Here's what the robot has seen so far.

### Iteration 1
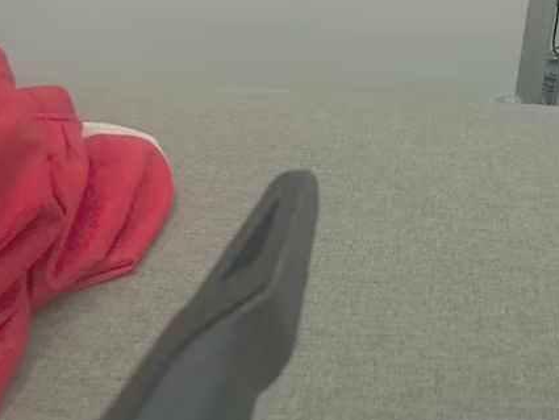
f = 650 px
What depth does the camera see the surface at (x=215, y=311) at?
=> about 8.4cm
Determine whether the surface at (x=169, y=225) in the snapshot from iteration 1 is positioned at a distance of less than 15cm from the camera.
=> no
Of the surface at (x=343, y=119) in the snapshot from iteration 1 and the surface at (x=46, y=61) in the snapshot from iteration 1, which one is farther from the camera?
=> the surface at (x=46, y=61) in the snapshot from iteration 1

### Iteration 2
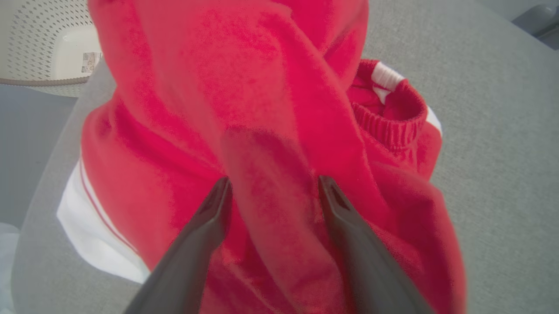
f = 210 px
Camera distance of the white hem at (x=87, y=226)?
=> about 14.2cm
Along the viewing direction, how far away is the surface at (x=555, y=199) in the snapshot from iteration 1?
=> about 31.8cm

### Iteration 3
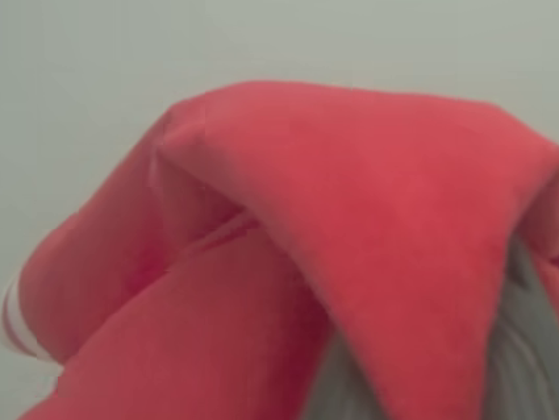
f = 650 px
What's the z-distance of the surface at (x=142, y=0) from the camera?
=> about 56.8cm
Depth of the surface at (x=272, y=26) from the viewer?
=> about 55.6cm
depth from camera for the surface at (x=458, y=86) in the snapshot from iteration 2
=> about 20.5cm
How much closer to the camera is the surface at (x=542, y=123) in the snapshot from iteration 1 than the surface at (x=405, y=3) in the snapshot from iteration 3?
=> 14.2cm
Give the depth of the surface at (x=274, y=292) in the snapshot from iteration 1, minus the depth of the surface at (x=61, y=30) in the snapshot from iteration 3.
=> -49.3cm
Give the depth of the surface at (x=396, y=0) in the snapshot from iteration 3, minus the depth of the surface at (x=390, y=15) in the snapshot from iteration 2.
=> 32.4cm
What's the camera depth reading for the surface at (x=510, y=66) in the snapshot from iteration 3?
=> about 53.2cm
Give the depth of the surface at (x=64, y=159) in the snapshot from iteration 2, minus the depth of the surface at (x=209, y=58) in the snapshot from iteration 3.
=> -39.3cm
